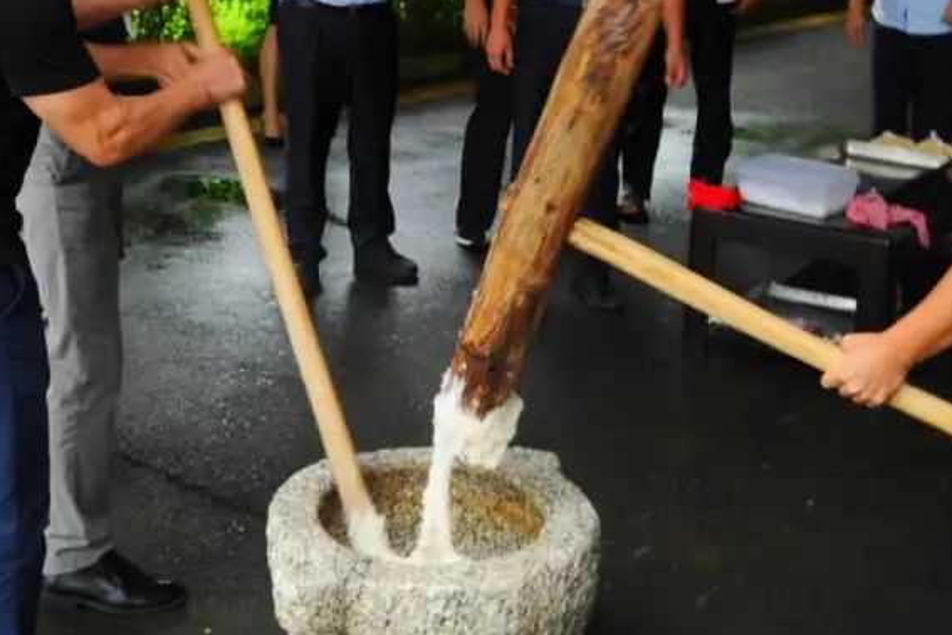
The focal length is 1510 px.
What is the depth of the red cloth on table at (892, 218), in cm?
481.2
